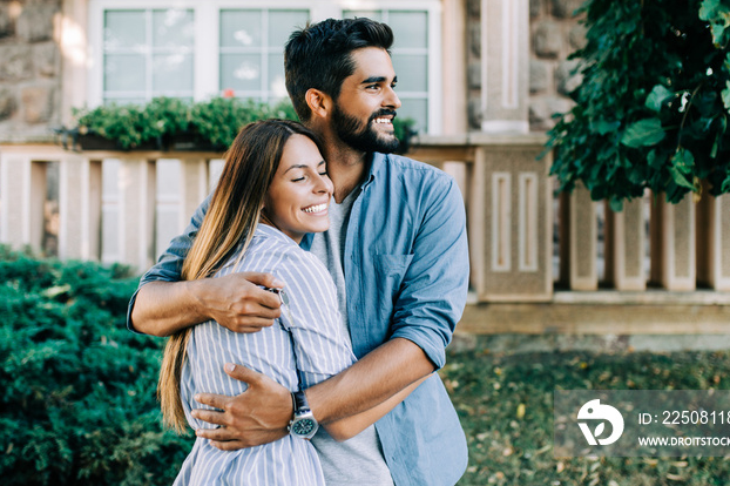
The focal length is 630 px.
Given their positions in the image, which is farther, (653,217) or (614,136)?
(653,217)

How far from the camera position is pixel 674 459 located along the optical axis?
3.55 m

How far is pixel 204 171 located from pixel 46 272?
1405 mm

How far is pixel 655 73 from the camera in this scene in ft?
10.8

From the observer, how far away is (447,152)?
5.15 meters

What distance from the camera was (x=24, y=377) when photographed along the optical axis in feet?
10.3

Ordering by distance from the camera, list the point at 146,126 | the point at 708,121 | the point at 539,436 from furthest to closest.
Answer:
1. the point at 146,126
2. the point at 539,436
3. the point at 708,121

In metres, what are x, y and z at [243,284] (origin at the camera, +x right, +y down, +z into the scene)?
(-0.27, 0.09, 1.42)

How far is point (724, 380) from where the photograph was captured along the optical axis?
4.40 metres

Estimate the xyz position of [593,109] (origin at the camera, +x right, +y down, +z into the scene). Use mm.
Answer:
(1315, -767, 3624)

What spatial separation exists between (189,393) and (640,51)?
2.86 meters

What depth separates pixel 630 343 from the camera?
5.04m

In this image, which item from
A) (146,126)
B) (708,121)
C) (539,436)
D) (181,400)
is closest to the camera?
(181,400)

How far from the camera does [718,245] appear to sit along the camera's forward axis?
5019 mm

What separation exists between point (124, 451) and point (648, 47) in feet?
10.8

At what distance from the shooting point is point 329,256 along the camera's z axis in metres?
1.81

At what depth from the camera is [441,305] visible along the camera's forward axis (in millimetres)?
1681

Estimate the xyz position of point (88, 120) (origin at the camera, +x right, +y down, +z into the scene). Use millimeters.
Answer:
(-2130, -945, 4869)

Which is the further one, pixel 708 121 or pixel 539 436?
pixel 539 436

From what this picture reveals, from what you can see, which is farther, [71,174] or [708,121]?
[71,174]

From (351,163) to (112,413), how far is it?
2.04 metres

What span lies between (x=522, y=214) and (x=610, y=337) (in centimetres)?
124

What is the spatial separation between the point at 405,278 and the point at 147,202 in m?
3.83
